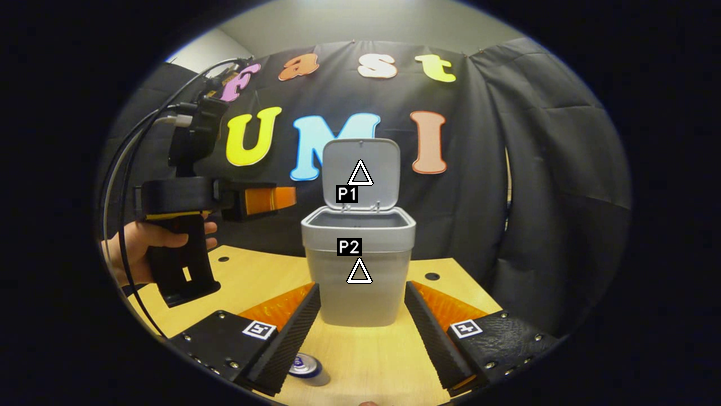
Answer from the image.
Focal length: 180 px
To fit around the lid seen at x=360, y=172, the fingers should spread 19 cm.
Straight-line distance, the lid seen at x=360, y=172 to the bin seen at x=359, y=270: 26 cm.
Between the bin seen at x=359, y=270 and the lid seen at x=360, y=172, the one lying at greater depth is the lid.
